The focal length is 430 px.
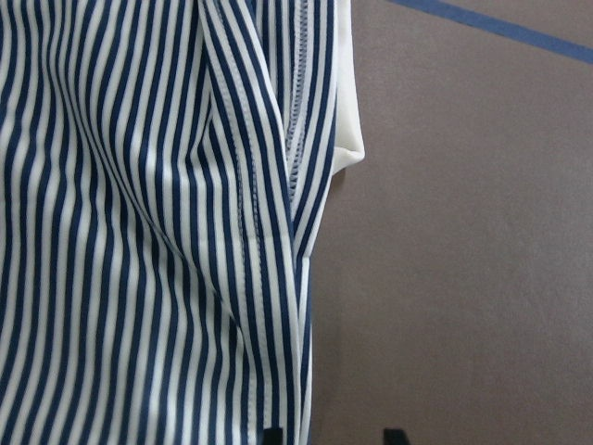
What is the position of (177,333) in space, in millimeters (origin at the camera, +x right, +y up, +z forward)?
(-47, -43, 166)

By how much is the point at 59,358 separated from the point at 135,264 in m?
0.04

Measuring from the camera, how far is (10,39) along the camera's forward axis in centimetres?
17.9

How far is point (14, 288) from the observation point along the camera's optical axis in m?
0.16

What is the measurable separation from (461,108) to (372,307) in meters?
0.11

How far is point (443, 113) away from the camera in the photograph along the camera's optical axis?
0.715 feet

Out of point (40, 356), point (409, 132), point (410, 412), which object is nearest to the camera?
point (40, 356)

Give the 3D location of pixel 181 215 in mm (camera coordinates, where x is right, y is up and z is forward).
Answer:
(-45, 2, 164)

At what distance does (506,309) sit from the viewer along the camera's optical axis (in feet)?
0.66

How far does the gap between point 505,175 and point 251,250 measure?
0.14 meters

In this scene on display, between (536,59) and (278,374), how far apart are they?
0.22 meters

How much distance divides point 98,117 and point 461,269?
0.561 feet

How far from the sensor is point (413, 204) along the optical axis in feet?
0.67

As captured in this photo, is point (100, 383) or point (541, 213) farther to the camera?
point (541, 213)

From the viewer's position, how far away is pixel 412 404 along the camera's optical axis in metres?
0.18

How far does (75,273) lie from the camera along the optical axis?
16.2cm

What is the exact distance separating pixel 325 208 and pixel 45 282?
0.12 m

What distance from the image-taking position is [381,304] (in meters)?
0.19

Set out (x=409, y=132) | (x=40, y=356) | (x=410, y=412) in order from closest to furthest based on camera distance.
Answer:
(x=40, y=356) → (x=410, y=412) → (x=409, y=132)

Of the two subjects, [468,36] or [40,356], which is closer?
[40,356]

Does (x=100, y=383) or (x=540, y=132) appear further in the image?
(x=540, y=132)

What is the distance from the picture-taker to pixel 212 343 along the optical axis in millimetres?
168

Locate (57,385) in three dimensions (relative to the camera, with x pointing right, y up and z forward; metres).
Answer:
(-0.088, -0.060, 0.157)
